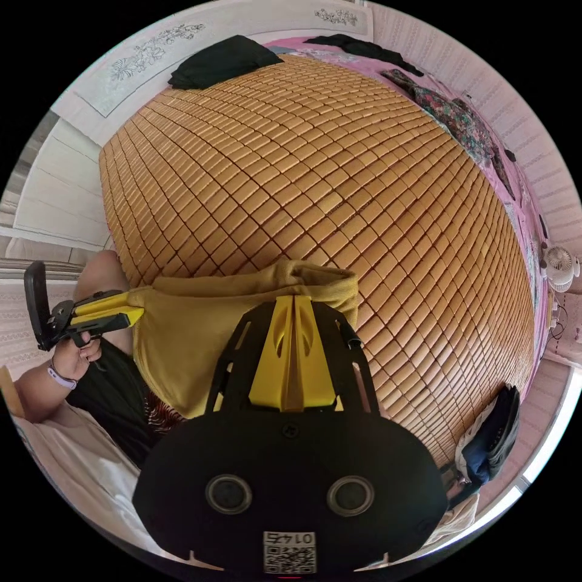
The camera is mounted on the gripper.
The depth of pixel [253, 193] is 208 mm.
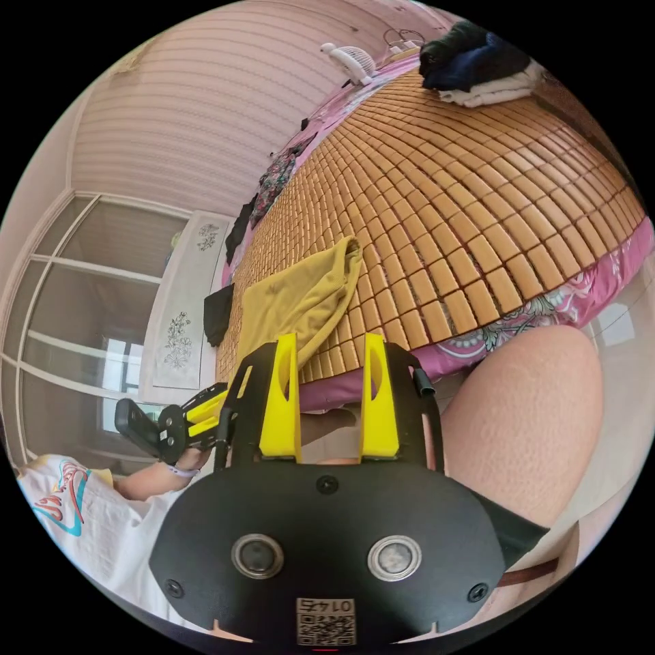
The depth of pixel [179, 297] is 1150 mm.
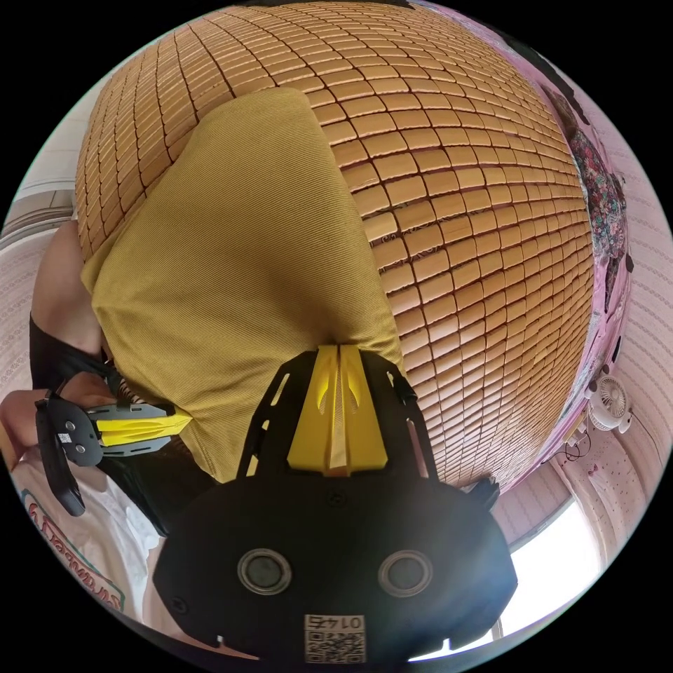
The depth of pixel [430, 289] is 171 mm.
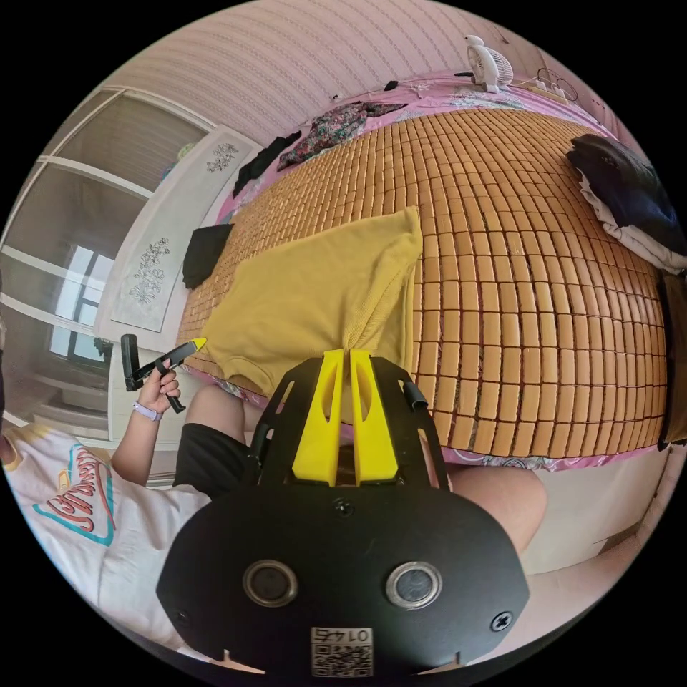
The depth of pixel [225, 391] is 517 mm.
